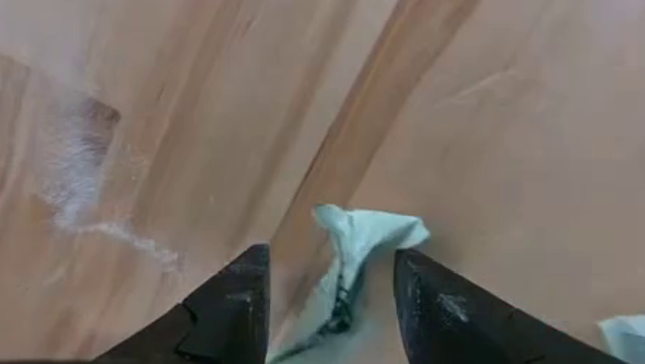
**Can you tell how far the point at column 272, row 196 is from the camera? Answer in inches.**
4.5 in

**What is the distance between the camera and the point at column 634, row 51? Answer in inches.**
4.3 in

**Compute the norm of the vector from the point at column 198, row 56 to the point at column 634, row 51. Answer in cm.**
9.8 cm

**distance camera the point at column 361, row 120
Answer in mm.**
110 mm

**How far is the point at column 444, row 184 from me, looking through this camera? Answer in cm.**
11.5 cm

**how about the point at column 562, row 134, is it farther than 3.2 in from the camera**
yes

